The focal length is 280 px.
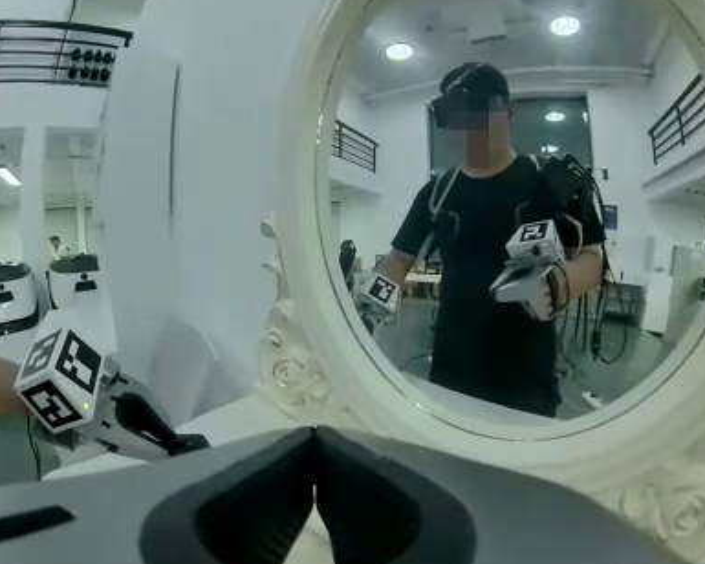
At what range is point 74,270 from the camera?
58.25 inches

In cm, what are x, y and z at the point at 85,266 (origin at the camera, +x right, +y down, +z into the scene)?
(-200.6, -14.3, 153.0)

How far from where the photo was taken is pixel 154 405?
288 millimetres

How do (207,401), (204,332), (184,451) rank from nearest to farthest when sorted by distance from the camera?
(184,451) < (207,401) < (204,332)

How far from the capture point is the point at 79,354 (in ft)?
0.637

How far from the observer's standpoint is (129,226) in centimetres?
78.6

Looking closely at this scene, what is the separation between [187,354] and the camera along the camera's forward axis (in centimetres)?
67.5

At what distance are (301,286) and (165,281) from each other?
32.53 inches

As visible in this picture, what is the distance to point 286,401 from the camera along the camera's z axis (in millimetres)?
413

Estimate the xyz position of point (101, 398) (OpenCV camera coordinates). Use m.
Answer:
(-0.280, 0.131, 0.221)

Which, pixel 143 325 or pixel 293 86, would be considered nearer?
pixel 293 86

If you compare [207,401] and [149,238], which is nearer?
[207,401]

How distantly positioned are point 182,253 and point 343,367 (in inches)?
30.41

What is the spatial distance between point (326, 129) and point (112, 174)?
2.913ft

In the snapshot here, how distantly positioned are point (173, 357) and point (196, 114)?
771 mm

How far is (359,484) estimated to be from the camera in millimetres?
70

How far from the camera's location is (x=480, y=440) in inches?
10.10
